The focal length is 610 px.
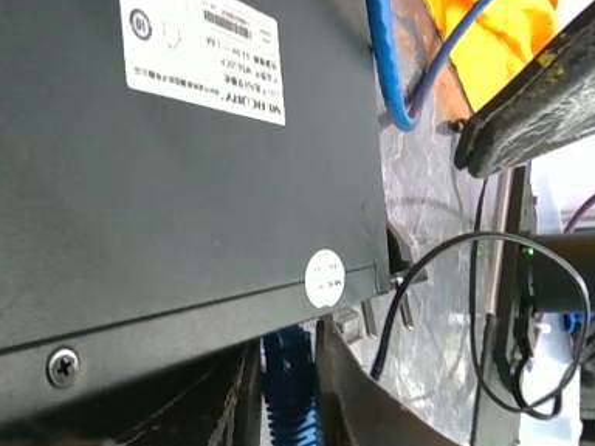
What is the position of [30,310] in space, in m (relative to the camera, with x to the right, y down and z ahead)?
(-0.031, 0.010, 0.069)

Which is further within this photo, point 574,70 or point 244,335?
point 244,335

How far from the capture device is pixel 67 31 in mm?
78

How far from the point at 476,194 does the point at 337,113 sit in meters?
0.265

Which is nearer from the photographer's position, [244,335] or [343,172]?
[244,335]

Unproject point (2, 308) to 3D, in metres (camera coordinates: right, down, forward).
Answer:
(-0.033, 0.010, 0.066)

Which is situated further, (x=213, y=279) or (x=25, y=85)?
(x=213, y=279)

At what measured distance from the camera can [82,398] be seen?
0.075 metres

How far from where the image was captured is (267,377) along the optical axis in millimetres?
128

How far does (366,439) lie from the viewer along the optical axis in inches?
3.08

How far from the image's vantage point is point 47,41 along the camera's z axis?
0.246ft

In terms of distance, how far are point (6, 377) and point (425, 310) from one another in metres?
0.241

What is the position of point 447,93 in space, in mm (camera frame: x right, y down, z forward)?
(84, -72, 347)

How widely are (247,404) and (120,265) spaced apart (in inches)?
1.22

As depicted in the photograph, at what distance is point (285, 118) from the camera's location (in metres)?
0.128

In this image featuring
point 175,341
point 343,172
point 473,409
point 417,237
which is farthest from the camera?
point 473,409

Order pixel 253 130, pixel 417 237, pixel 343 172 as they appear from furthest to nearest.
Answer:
1. pixel 417 237
2. pixel 343 172
3. pixel 253 130

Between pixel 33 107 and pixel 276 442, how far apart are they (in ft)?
0.285

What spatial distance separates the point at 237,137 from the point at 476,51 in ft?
0.969

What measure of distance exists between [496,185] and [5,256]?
41.8 cm

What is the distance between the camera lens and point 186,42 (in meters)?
0.100

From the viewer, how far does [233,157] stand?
10.9 centimetres

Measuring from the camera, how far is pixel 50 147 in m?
0.074
